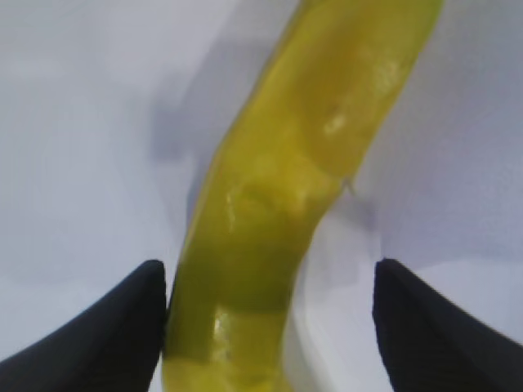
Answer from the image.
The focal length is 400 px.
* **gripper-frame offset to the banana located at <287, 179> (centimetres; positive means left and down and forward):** -0.4, -3.8, -0.8
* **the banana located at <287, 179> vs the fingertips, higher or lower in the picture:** higher
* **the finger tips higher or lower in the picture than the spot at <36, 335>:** higher
